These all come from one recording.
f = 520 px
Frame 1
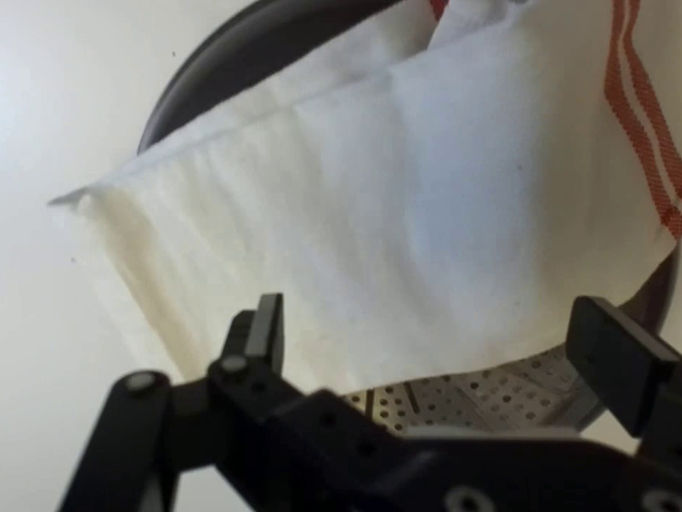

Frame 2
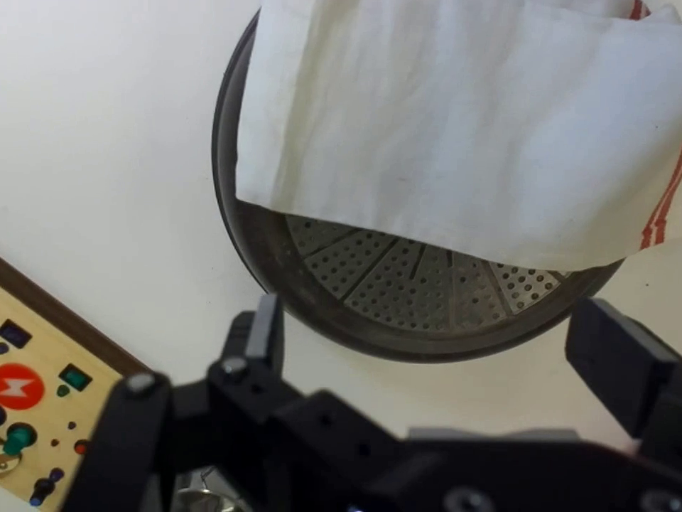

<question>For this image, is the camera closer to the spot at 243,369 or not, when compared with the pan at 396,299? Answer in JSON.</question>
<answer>{"result": true}</answer>
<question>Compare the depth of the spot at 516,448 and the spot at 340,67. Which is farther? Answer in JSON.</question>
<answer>{"result": "spot at 340,67"}</answer>
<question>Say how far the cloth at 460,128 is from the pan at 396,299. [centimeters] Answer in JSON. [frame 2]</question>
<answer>{"result_cm": 11.6}</answer>
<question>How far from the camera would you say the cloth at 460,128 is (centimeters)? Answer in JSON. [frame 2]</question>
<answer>{"result_cm": 30.3}</answer>
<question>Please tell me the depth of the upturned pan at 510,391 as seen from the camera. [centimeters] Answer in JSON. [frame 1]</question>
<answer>{"result_cm": 28.1}</answer>
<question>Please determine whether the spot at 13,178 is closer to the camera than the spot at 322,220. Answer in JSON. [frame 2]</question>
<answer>{"result": false}</answer>
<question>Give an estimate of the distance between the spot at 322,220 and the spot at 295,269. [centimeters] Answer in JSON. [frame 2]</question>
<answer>{"result_cm": 4.2}</answer>
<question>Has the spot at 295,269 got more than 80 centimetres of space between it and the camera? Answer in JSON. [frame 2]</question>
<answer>{"result": false}</answer>
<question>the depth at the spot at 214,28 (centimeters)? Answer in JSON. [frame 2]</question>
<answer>{"result_cm": 34.7}</answer>
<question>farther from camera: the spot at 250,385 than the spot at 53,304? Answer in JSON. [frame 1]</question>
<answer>{"result": false}</answer>
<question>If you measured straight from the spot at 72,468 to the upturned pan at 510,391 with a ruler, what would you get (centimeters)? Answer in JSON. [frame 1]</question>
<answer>{"result_cm": 33.9}</answer>
